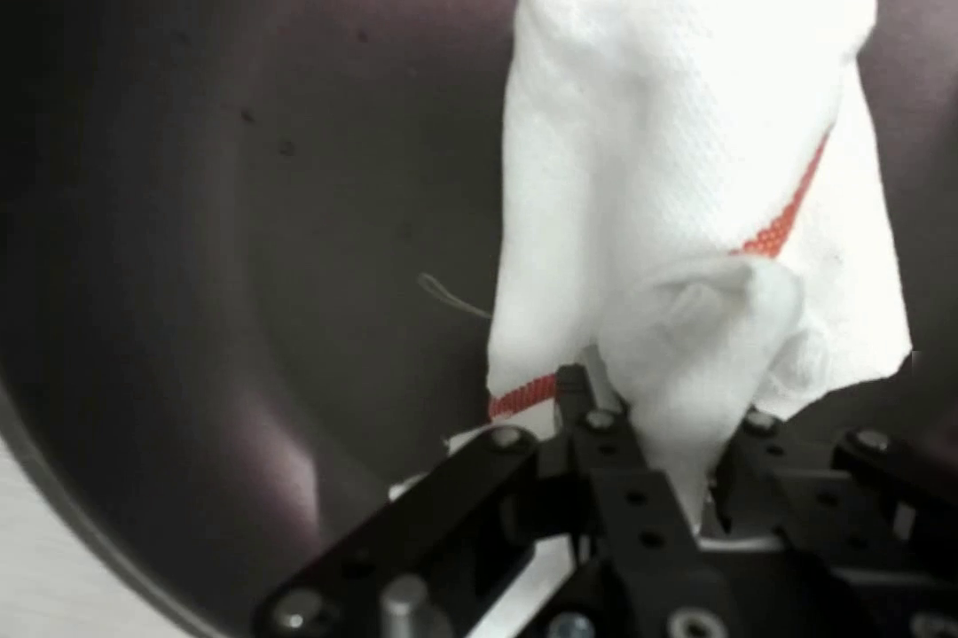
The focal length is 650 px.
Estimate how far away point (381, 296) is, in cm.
19.4
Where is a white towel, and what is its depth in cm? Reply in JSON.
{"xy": [701, 255], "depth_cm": 13.7}
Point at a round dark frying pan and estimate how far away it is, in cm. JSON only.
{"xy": [223, 169], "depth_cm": 17.7}
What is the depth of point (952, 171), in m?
0.173
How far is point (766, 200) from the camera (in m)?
0.136
